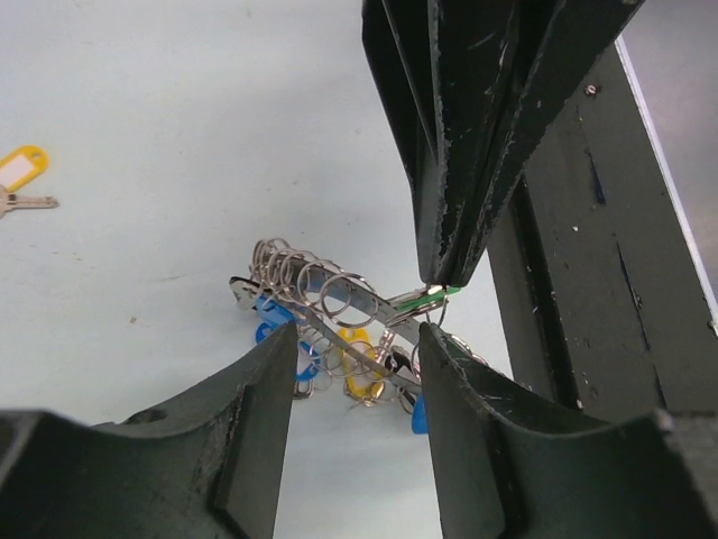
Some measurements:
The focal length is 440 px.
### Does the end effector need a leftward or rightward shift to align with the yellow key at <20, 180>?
left

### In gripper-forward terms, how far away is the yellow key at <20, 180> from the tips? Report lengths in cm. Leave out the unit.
16.2

